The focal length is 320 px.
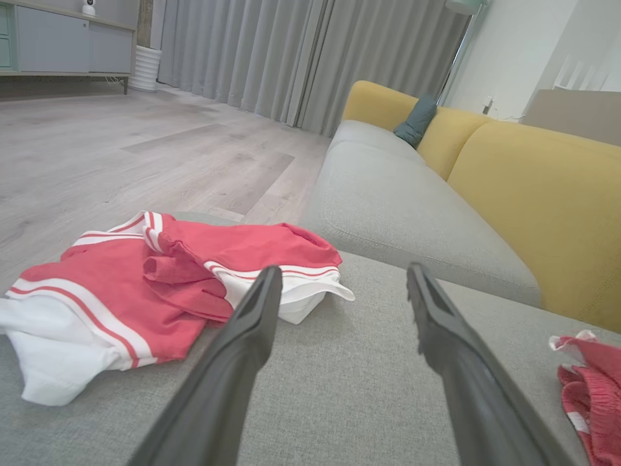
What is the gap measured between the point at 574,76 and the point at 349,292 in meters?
1.951

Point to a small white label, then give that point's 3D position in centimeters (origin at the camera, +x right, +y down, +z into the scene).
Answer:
(576,421), at (24.6, 17.5, 25.4)

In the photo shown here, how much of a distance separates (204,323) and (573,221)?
0.828m

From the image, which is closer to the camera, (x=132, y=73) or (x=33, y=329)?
(x=33, y=329)

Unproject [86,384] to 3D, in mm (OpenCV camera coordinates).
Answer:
(-140, 95, 202)

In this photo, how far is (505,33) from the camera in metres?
2.136

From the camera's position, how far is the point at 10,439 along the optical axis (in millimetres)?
179

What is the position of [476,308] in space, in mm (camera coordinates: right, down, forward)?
(230, 104, 412)

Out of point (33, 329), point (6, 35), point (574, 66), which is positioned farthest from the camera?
point (6, 35)

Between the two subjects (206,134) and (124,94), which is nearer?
(206,134)

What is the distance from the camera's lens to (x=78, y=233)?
0.955m

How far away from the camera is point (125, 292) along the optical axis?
26.1 centimetres

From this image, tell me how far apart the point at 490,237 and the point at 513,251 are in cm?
6.6

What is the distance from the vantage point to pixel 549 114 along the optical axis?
1.405 metres

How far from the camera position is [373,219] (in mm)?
679

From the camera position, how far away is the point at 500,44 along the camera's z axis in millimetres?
2168

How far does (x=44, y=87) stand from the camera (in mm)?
2248

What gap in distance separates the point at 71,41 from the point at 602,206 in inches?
108.06
